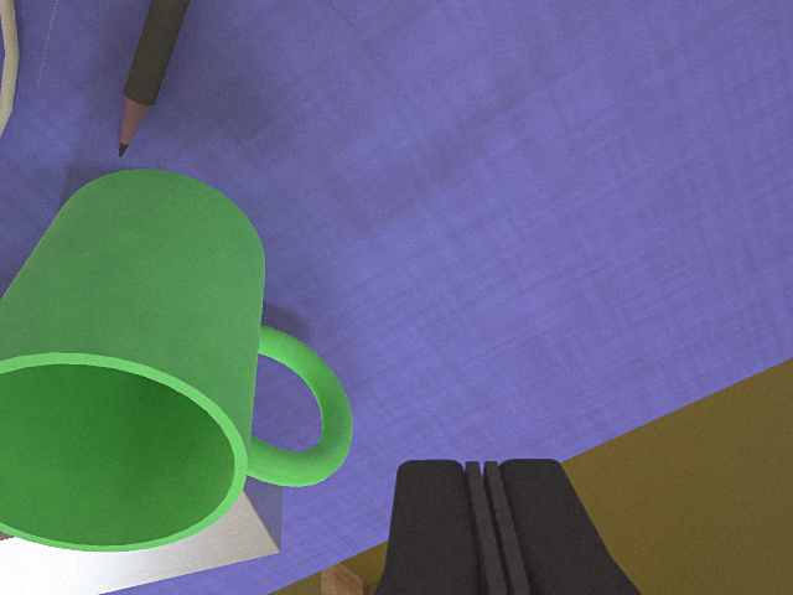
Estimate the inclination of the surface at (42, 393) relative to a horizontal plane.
~90°

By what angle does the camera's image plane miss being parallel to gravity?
~53°

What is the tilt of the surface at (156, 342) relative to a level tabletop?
~90°

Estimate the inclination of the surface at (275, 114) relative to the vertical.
~90°

